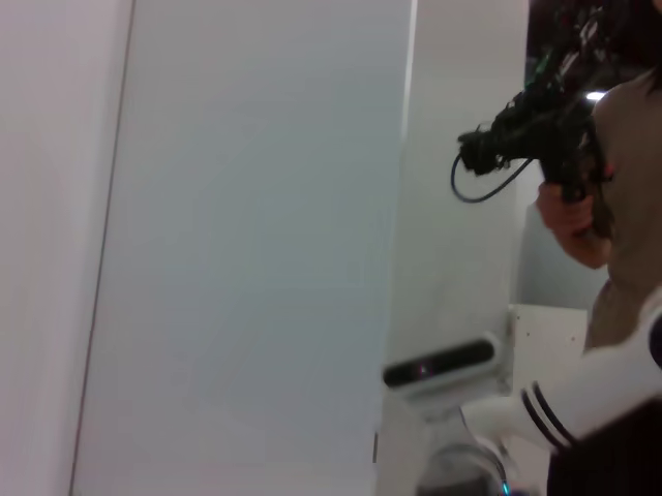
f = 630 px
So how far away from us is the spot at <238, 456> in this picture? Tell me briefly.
The z-distance from the camera to the spot at <238, 456> is 79.8 cm.
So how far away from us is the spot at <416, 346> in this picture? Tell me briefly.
The z-distance from the camera to the spot at <416, 346> is 172.5 cm.
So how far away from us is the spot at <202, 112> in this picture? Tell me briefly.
The z-distance from the camera to the spot at <202, 112> is 84.0 cm.
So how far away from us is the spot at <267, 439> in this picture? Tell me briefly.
The z-distance from the camera to the spot at <267, 439> is 79.7 cm.
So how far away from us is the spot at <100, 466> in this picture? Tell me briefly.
The z-distance from the camera to the spot at <100, 466> is 81.6 cm.
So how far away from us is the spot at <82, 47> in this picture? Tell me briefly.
The z-distance from the camera to the spot at <82, 47> is 76.6 cm.
